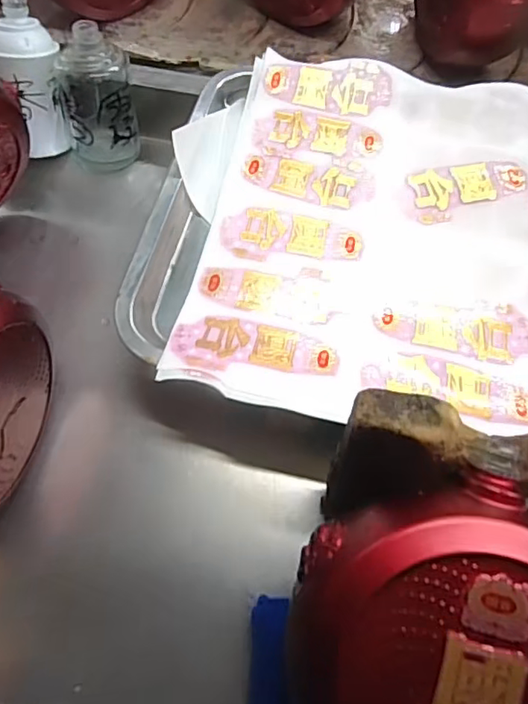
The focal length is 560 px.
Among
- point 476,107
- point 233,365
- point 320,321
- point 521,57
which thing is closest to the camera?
point 233,365

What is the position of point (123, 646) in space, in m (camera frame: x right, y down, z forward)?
(-0.082, 0.168, 0.349)

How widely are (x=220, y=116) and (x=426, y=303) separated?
0.20m

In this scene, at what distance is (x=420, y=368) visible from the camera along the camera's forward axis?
327 millimetres

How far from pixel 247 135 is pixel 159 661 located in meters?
0.35

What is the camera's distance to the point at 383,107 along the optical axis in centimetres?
40.3

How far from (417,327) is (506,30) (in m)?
0.23

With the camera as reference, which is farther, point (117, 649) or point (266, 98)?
point (266, 98)

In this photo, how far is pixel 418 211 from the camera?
382 millimetres

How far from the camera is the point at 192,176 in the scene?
37.7cm

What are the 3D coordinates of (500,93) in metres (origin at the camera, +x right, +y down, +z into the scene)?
(0.182, -0.199, 0.407)

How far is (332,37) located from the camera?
0.47 meters

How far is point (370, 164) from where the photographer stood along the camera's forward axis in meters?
0.39

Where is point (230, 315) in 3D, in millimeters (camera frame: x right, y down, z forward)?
(-20, -24, 343)

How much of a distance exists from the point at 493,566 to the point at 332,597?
6.3 cm

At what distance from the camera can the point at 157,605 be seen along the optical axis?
35.9 centimetres

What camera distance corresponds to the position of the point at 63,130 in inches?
17.77

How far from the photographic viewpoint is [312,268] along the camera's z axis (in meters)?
0.36

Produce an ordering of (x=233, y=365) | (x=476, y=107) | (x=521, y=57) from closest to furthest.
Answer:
(x=233, y=365)
(x=476, y=107)
(x=521, y=57)

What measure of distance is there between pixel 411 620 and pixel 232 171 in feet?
0.96

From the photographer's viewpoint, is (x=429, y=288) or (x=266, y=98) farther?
(x=266, y=98)

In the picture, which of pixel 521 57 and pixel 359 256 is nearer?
pixel 359 256

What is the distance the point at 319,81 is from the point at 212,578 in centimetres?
35.6
